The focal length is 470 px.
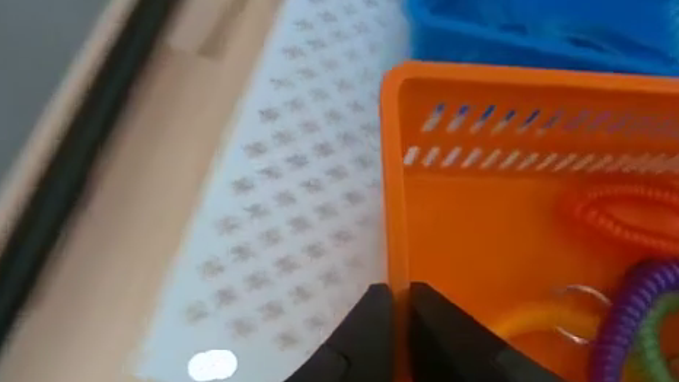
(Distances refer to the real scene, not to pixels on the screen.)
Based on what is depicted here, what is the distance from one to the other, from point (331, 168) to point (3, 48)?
1.44m

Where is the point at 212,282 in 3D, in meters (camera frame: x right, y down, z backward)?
(-0.042, 0.031, -0.158)

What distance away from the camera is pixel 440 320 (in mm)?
82

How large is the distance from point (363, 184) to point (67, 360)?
21.1 centimetres

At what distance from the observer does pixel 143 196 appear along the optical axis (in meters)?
0.31

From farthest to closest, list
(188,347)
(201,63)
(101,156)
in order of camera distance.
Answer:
1. (201,63)
2. (101,156)
3. (188,347)

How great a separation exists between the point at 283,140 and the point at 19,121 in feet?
4.18

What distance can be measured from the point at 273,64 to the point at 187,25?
0.21m

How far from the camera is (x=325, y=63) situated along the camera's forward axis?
0.20 meters

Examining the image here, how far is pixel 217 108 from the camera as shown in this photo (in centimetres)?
34.6

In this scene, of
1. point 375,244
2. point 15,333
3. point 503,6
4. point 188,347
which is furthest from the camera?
point 15,333

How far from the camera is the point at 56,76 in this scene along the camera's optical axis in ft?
4.12

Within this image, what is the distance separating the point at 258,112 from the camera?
18.6 centimetres

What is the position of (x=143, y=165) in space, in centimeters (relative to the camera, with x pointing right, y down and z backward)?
(-13.1, -1.7, -32.2)

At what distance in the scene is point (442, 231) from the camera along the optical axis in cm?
15.8

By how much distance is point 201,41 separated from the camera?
1.208 feet

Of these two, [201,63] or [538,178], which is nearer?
[538,178]

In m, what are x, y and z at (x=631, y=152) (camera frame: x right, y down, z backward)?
(0.097, -0.013, -0.152)

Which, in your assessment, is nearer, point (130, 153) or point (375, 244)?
point (375, 244)

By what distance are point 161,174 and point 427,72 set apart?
9.78 inches

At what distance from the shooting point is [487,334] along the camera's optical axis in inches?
2.97

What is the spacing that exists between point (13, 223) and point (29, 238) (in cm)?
1.3

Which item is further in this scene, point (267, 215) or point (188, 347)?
point (267, 215)
